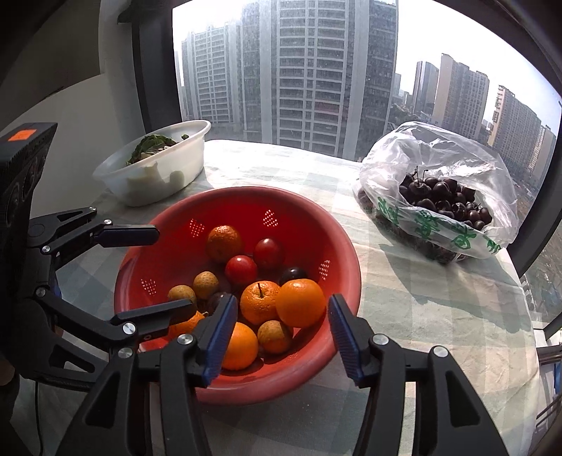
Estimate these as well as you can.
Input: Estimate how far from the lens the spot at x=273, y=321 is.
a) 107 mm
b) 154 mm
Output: b
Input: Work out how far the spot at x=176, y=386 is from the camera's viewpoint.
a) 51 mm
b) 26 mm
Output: a
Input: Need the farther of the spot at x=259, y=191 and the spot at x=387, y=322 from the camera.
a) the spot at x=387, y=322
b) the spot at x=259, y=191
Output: b
